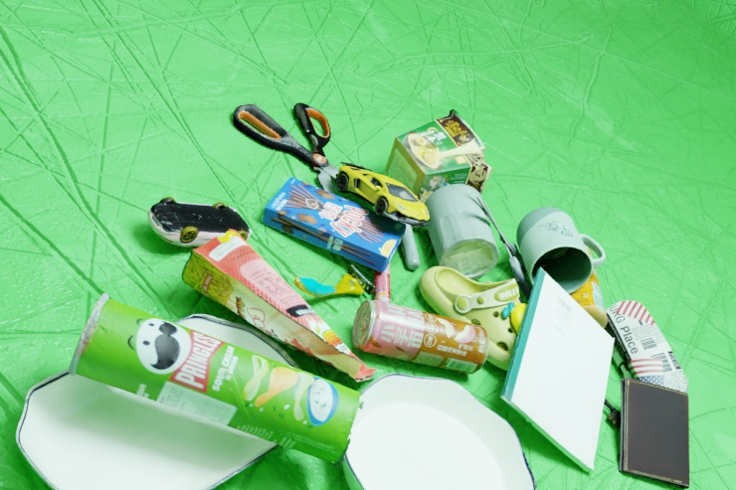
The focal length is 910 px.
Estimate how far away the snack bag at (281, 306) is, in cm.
92.2
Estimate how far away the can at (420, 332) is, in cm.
101.8
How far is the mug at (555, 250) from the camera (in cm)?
122.1
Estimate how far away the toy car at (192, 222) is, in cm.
99.1
